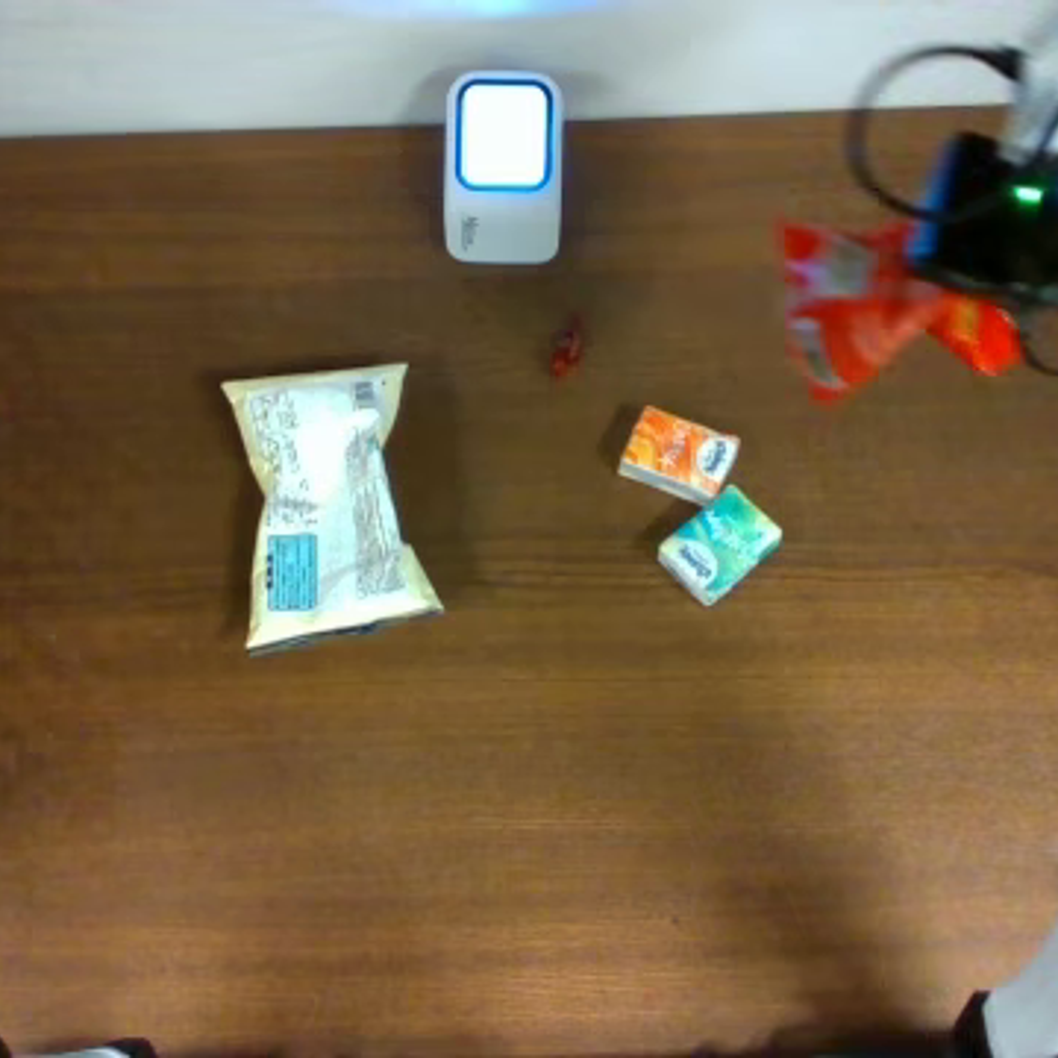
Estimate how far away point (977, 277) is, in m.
0.64
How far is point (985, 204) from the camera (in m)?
0.63
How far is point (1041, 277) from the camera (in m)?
0.63
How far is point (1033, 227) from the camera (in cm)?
59.6
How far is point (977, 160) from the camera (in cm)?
63.6
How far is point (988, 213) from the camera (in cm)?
62.7
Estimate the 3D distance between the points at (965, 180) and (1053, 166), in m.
0.05
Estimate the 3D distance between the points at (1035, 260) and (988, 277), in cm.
3.3
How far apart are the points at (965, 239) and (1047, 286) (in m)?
0.05
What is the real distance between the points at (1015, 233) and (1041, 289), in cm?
5.0
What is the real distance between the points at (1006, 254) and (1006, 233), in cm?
1.2
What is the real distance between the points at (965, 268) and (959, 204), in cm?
3.0
